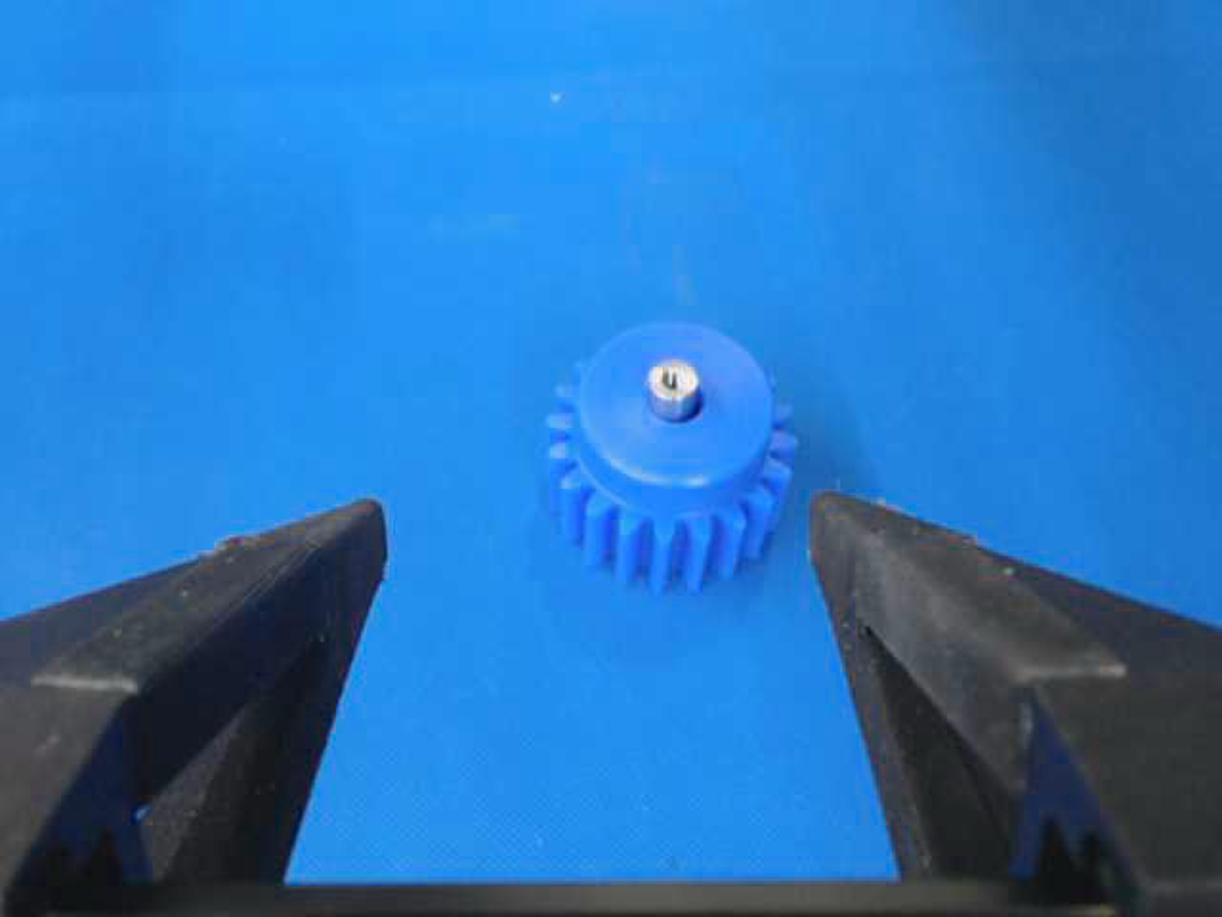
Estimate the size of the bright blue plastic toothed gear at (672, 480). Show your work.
Physical size ≈ 6.5 cm
Edges: (672, 323), (672, 577)
Size in pixels = 577 - 323 = 254 px
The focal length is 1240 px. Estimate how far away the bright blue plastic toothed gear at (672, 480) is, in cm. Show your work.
Distance from the camera = focal length · physical size / size in pixels = 1240 · 6.5 / 254 = 31.7 cm
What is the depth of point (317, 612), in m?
0.131
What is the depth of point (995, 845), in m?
0.118
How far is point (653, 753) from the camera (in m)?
0.300
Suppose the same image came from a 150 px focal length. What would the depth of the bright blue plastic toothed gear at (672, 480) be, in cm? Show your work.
Distance from the camera = focal length · physical size / size in pixels = 150 · 6.5 / 254 = 3.8 cm
